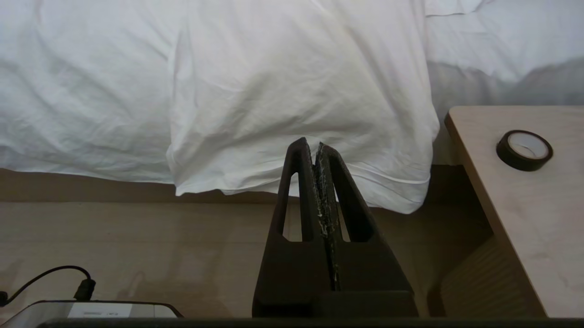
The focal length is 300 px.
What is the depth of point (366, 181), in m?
0.47
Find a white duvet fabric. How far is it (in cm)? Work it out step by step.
Position in the image: (293, 69)
Opposite edges: (171, 98), (432, 107)
Size in pixels = √((432 - 171)² + (107 - 98)²) = 261 px
Actual size ≈ 35.6 cm
Distance from the camera = focal length · actual size / size in pixels = 300 · 35.6 / 261 = 40.9 cm
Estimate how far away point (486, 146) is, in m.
0.40
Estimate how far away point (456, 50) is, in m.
0.45
